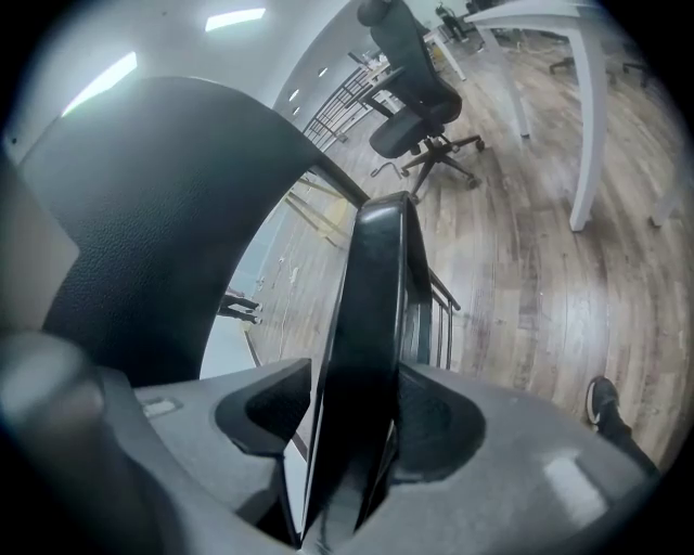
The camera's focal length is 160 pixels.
The real-world distance between the spot at pixel (275, 288) and the spot at pixel (268, 253) is approximately 246 cm.
The real-world distance between the spot at pixel (319, 307) and the spot at pixel (311, 340) is approximately 31 cm.
The real-world distance between the spot at pixel (306, 344) and the spot at pixel (485, 236) is approximately 154 cm.
The camera's distance to the spot at pixel (306, 344) comes out to 142 cm.
The camera's distance to the spot at pixel (311, 340) comes out to 138 cm.
